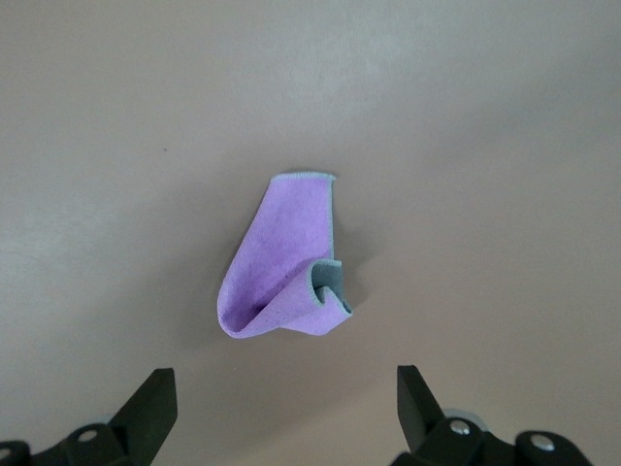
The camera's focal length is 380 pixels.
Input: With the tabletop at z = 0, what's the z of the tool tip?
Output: Approximately 22.2 cm.
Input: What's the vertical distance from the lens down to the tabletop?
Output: Approximately 36.3 cm.
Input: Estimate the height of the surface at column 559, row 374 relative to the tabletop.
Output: Approximately 0.0 cm.
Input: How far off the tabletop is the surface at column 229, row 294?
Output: Approximately 2.8 cm.
